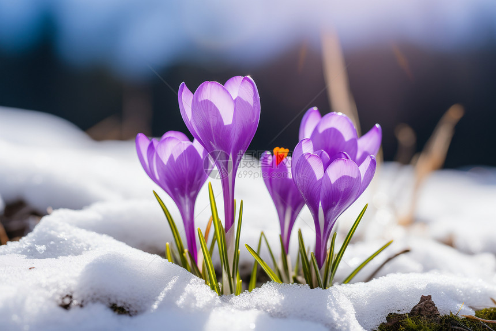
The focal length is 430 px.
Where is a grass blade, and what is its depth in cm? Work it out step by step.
Position in the image: (220, 237)
Endpoints: (209, 182), (231, 292)
Size in the image = sqrt((231 - 209)^2 + (292 - 182)^2) = 112 px
Actual size ≈ 5.8 cm
Depth = focal length * actual size / size in the image = 430 * 5.8 / 112 = 22.3 cm
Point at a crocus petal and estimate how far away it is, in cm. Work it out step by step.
Position in the image: (245, 114)
Endpoints: (242, 153), (248, 77)
Size in the image = sqrt((248 - 242)^2 + (153 - 77)^2) = 76 px
Actual size ≈ 3.7 cm
Depth = focal length * actual size / size in the image = 430 * 3.7 / 76 = 20.9 cm
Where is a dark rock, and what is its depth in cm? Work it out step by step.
Position in the image: (425, 309)
Endpoints: (414, 305), (439, 314)
Size in the image = sqrt((439 - 414)^2 + (314 - 305)^2) = 27 px
Actual size ≈ 1.3 cm
Depth = focal length * actual size / size in the image = 430 * 1.3 / 27 = 20.7 cm
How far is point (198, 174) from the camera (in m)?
0.236
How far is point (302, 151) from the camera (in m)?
0.210
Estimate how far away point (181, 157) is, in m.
0.226
